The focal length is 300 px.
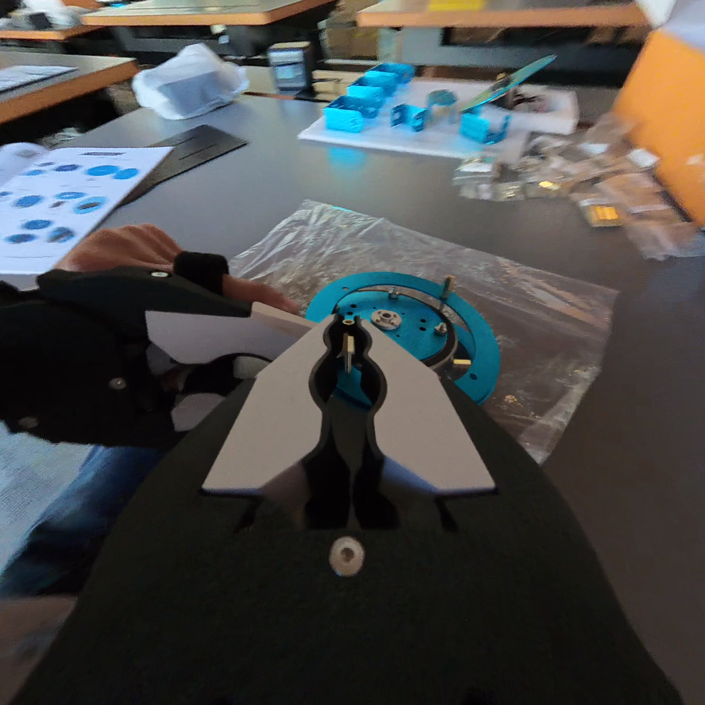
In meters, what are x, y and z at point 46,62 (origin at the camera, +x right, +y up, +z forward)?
(-0.931, 0.881, 0.900)

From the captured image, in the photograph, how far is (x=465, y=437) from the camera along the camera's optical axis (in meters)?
0.075

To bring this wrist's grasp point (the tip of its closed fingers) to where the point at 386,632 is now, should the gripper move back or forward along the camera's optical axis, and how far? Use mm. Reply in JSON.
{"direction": "back", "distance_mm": 111}

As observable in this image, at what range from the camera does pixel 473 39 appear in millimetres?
1023

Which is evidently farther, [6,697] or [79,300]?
[6,697]

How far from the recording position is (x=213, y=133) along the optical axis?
48.3 cm

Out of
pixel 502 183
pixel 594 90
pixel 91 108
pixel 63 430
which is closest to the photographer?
pixel 63 430

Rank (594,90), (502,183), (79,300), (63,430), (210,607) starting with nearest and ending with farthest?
(210,607) < (79,300) < (63,430) < (502,183) < (594,90)

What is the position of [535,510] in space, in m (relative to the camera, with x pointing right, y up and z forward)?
(0.037, -0.032, 0.060)

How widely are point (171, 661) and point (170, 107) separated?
2.356 ft

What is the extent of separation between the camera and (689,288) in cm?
23.3

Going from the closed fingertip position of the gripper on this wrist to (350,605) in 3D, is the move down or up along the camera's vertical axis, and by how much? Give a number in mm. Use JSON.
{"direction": "down", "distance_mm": 53}

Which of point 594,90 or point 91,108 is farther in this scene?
point 91,108

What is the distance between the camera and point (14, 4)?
2.052 meters

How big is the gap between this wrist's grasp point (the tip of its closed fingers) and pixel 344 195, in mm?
260

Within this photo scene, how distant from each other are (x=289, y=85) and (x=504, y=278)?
0.618m

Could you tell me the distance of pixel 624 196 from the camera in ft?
0.978

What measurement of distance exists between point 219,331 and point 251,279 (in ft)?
0.530

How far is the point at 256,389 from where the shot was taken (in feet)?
0.298

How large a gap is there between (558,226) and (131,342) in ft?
1.174

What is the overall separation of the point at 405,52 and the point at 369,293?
53.66 inches

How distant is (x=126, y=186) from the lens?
1.286 feet

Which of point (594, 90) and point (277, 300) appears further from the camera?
point (594, 90)

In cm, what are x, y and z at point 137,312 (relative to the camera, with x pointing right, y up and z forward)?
(-8.6, 1.6, 11.9)

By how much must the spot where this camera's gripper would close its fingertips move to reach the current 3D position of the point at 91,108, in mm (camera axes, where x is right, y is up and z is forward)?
(-759, 697, 711)

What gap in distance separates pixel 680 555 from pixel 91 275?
0.935ft

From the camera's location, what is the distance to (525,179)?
339 millimetres
